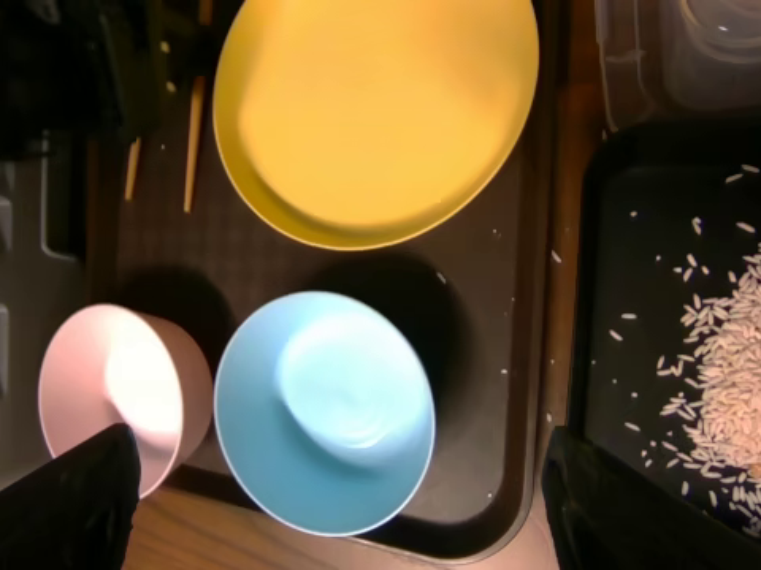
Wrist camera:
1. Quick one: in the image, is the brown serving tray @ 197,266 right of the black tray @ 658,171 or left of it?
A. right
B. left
B
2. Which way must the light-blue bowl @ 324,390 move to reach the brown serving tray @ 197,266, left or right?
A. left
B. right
A
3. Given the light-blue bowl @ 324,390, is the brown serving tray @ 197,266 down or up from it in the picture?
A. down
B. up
B
